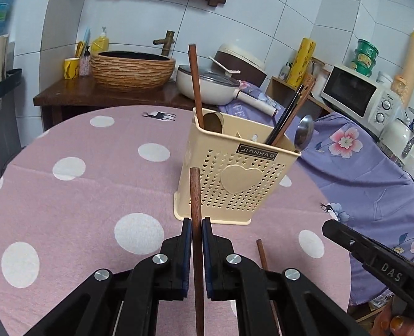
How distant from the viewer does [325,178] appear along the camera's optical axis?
64.9 cm

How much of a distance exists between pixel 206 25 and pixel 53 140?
999 millimetres

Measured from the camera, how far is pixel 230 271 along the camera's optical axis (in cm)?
7.4

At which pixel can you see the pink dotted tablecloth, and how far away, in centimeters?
(81,201), 24.3 centimeters

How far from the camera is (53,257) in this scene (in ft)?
0.52

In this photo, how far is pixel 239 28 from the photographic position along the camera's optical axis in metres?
0.91

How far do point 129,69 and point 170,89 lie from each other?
10.57 inches

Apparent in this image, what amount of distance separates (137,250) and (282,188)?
35.6cm

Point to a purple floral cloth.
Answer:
[361, 164]

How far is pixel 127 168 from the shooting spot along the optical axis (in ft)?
1.09

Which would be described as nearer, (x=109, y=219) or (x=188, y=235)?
(x=188, y=235)

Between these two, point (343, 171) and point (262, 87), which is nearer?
point (343, 171)

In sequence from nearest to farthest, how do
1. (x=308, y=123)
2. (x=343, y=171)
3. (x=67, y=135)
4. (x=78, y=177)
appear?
(x=308, y=123), (x=78, y=177), (x=67, y=135), (x=343, y=171)

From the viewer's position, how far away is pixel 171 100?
2.270 ft

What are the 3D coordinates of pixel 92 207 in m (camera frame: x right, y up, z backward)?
(-0.172, -0.059, -0.243)

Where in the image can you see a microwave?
(358,93)

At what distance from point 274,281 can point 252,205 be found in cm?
21.8

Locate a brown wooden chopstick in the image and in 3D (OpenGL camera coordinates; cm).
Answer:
[195,195], at (-0.7, -1.7, -12.0)

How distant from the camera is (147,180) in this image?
0.33m

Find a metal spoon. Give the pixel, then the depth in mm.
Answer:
(304, 135), 217 mm

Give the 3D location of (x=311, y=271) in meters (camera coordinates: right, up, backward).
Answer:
(0.186, -0.180, -0.258)

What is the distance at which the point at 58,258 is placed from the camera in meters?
0.16

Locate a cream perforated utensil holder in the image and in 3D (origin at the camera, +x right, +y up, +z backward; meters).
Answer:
[229,179], at (0.028, -0.015, -0.237)
